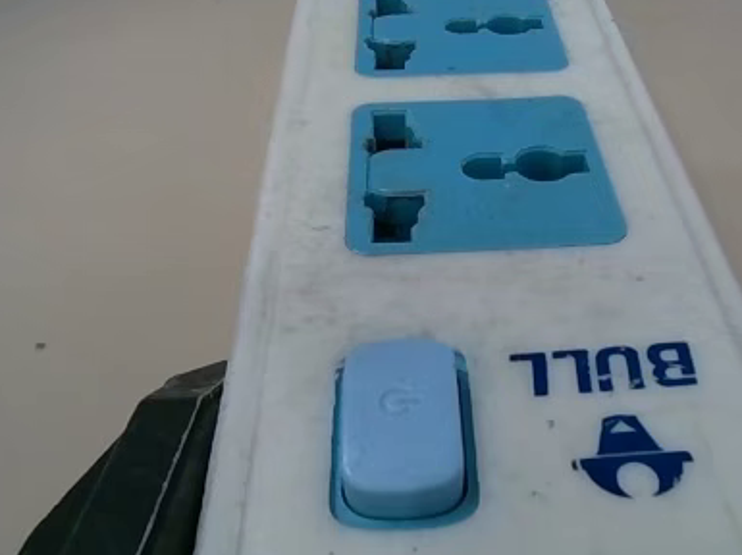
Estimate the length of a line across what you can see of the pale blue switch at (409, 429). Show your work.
True size ≈ 1.1 cm
Endpoints: (338, 429), (461, 429)
Apparent size = 461 - 338 = 123 px
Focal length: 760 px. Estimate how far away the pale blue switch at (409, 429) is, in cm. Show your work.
Depth = focal length * true size / apparent size = 760 * 1.1 / 123 = 6.8 cm
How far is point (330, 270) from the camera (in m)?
0.08
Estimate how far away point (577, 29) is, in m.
0.12
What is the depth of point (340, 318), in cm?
7.8
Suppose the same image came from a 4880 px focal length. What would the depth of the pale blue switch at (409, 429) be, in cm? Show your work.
Depth = focal length * true size / apparent size = 4880 * 1.1 / 123 = 43.6 cm
